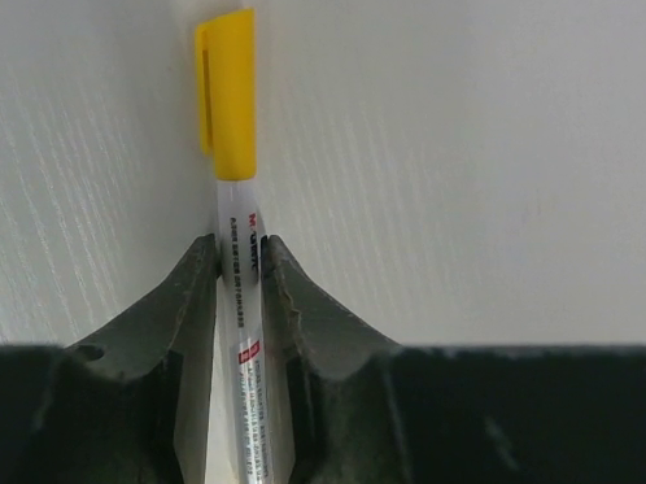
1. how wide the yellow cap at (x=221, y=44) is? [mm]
14 millimeters
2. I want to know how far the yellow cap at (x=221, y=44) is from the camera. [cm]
13.4 centimeters
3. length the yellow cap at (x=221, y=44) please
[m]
0.040 meters
